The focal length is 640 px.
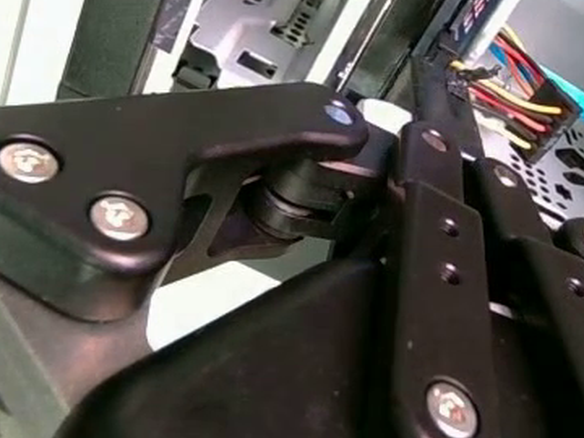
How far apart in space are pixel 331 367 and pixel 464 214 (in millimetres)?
37

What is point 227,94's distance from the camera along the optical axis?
0.344 ft

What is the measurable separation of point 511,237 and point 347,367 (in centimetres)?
4.4

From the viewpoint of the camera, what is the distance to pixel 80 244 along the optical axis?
71 mm

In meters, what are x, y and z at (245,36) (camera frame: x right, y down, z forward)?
(-0.015, -0.060, 0.209)

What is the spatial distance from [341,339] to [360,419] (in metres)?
0.010

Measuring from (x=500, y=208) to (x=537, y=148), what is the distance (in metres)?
0.093

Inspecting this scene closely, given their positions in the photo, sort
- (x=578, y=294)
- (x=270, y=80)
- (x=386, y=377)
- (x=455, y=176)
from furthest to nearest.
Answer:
(x=270, y=80) → (x=455, y=176) → (x=578, y=294) → (x=386, y=377)

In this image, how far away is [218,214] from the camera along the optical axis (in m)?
0.106

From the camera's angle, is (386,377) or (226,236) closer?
(386,377)

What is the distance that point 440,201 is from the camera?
3.83 inches

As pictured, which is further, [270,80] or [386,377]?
[270,80]

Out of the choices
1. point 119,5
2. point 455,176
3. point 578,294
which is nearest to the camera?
point 578,294

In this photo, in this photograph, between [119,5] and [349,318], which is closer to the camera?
[349,318]

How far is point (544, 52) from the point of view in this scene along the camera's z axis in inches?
12.61

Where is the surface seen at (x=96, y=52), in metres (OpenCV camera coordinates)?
(-0.053, -0.045, 0.179)

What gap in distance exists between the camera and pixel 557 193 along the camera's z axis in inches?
10.49

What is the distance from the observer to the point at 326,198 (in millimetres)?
113

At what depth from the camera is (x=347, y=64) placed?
0.612ft

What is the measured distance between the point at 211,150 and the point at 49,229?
0.091 ft

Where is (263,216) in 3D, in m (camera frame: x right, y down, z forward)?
(-0.005, -0.001, 0.112)

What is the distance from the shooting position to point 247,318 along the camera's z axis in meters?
0.076

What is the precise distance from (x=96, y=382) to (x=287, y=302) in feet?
0.073
